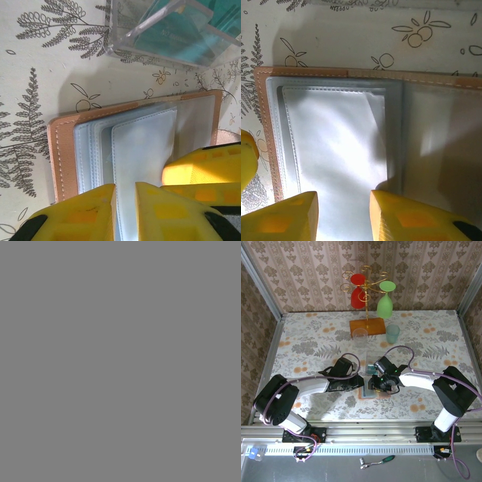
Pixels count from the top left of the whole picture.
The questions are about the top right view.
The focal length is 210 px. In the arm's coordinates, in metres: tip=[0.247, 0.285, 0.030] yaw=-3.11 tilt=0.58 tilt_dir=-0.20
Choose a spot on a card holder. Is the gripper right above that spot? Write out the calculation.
Card holder: pixel (329, 154)
Spot straight below the gripper: (356, 187)
Offset right in the picture: about -0.015 m
Offset up in the picture: about 0.015 m
Picture right, in the arm's axes = (cos(yaw), sin(yaw)) = (cos(-3.11), sin(-3.11)) = (-1.000, -0.032)
Picture up, in the arm's axes = (-sin(yaw), cos(yaw)) = (0.032, -1.000)
Move = offset right * picture right + offset up * picture up = -0.015 * (-1.000, -0.032) + 0.015 * (0.032, -1.000) = (0.015, -0.015) m
Goal = tip + move = (0.247, 0.285) + (0.015, -0.015) = (0.262, 0.270) m
Length of the move = sqrt(0.015^2 + (-0.015)^2) = 0.021 m
Lined up (within 0.02 m)? 0.021 >= 0.02, so no
